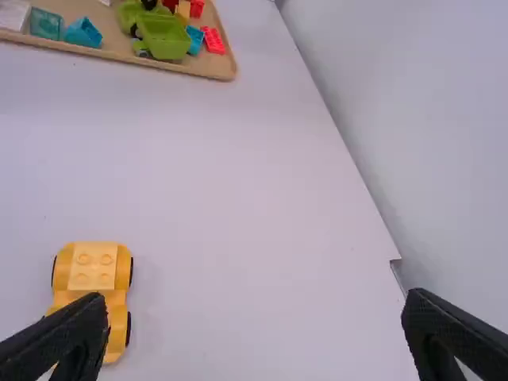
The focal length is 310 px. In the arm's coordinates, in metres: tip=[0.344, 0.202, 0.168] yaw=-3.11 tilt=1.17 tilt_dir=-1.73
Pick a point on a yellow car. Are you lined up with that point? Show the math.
Yellow car: pixel (94, 269)
Spot straight below the gripper: below the picture
Offset right in the picture ≈ -0.065 m
Offset up in the picture ≈ 0.073 m
Picture right, in the arm's axes = (cos(yaw), sin(yaw)) = (cos(-3.11), sin(-3.11)) = (-1.000, -0.032)
Picture up, in the arm's axes = (-sin(yaw), cos(yaw)) = (0.032, -1.000)
Move = offset right * picture right + offset up * picture up = -0.065 * (-1.000, -0.032) + 0.073 * (0.032, -1.000) = (0.067, -0.071) m
New position = tip + move = (0.344, 0.202) + (0.067, -0.071) = (0.411, 0.131) m
Length of the move = sqrt(0.067^2 + (-0.071)^2) = 0.098 m
Lined up (within 0.02 m)? 0.098 >= 0.02, so no
